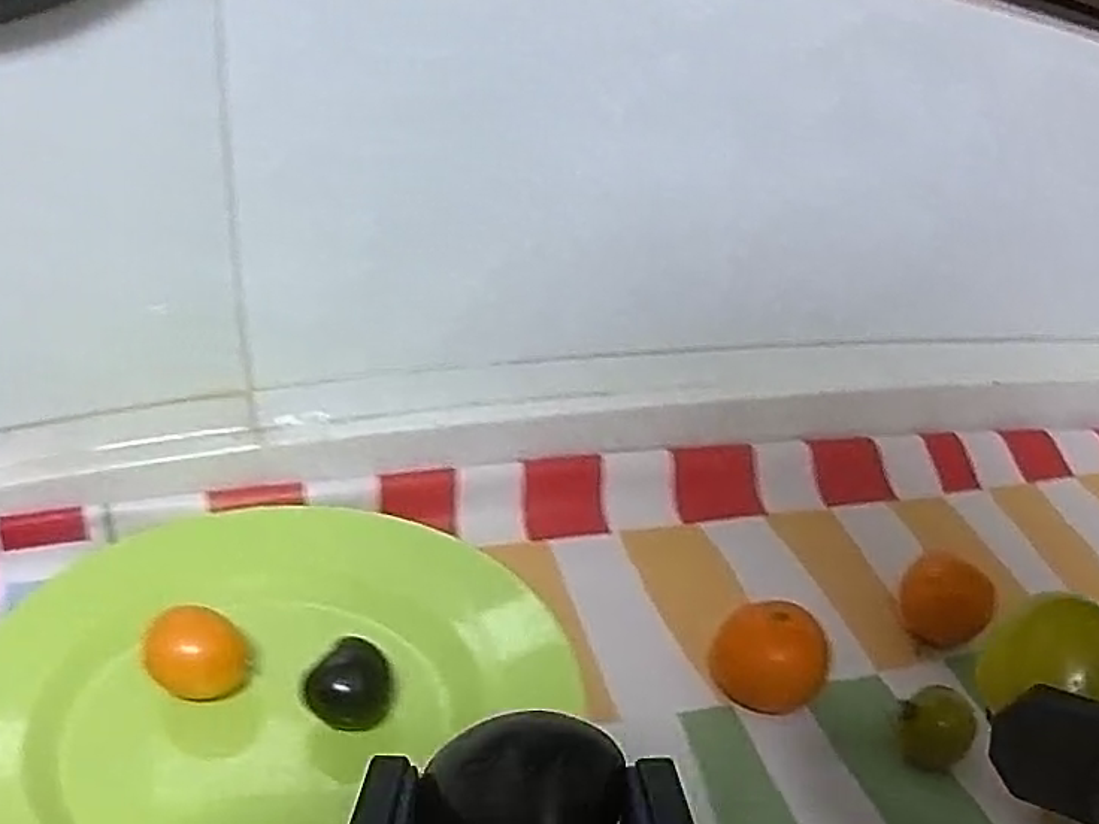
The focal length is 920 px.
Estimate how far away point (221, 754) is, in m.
0.284
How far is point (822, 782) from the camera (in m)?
0.287
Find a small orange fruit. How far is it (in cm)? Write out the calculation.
Location: (766, 659)
Edges: (708, 657), (827, 657)
Span in the image = 827 - 708 = 119 px
Actual span ~ 4.2 cm
Depth = focal length * actual span / span in the image = 920 * 4.2 / 119 = 32.5 cm
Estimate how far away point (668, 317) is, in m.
0.404
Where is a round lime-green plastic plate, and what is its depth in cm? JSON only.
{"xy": [111, 820], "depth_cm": 25.8}
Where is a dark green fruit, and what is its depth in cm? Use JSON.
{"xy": [517, 806], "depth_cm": 10.9}
